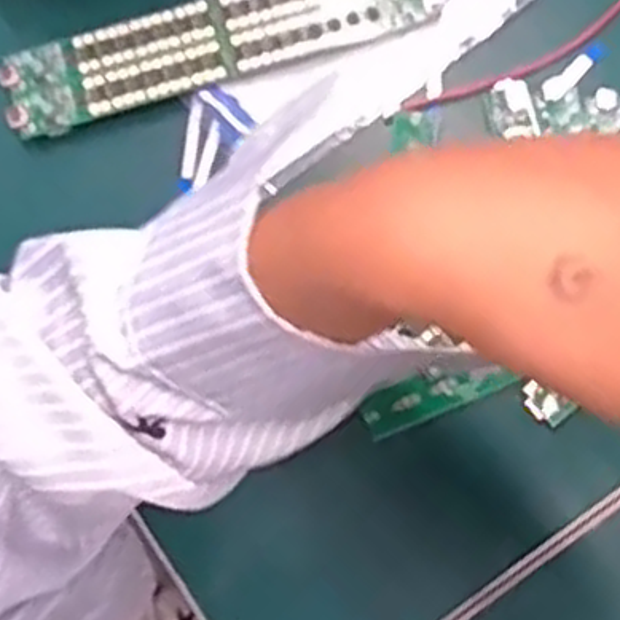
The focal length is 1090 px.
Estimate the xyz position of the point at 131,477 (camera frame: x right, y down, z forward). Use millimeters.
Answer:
(-47, 45, 303)

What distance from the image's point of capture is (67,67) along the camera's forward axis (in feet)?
1.400

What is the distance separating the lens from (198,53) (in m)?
0.420

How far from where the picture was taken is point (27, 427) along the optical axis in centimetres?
30.1

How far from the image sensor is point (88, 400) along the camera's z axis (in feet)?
0.987

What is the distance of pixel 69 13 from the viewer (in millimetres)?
440

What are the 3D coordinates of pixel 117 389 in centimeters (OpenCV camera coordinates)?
(-4.9, 2.0, 28.8)

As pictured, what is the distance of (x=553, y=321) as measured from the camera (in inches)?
7.27

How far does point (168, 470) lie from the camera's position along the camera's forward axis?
30.9 centimetres

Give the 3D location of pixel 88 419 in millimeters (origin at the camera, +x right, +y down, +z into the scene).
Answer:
(-58, 29, 301)

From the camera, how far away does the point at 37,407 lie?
0.986 feet

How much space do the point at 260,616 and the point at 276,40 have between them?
8.44 inches

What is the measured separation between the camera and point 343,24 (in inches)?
16.39
